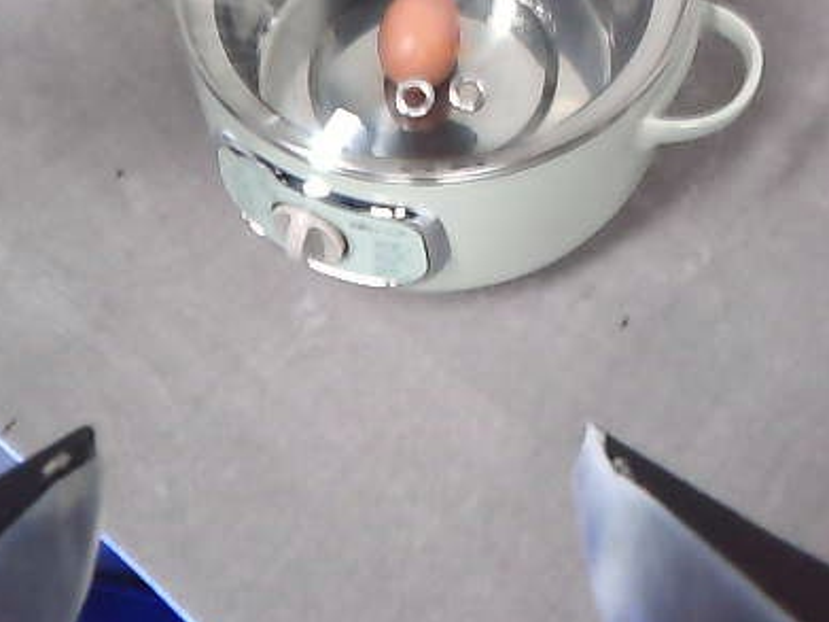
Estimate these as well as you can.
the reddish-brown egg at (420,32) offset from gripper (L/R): Right: 3.8 cm
